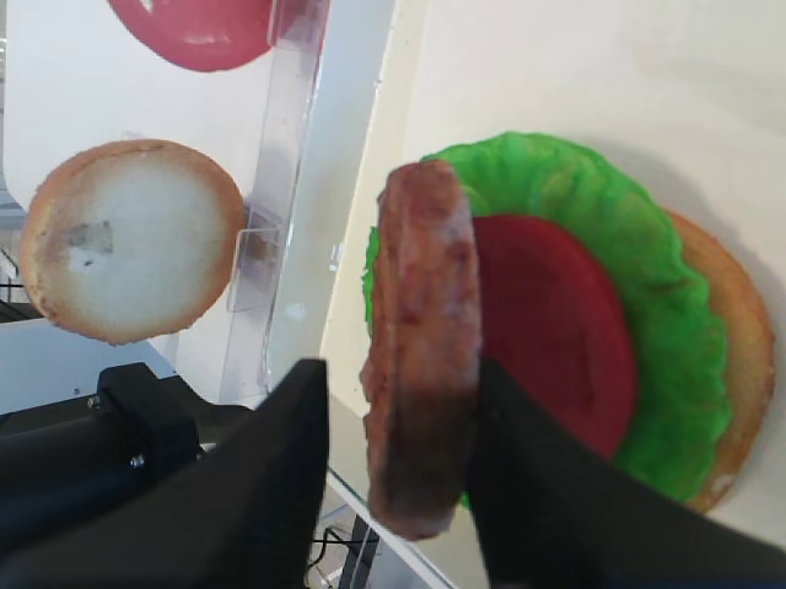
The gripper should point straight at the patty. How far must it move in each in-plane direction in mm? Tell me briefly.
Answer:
5mm right and 13mm up, then it's aligned.
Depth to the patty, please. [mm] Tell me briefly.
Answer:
The depth is 111mm.
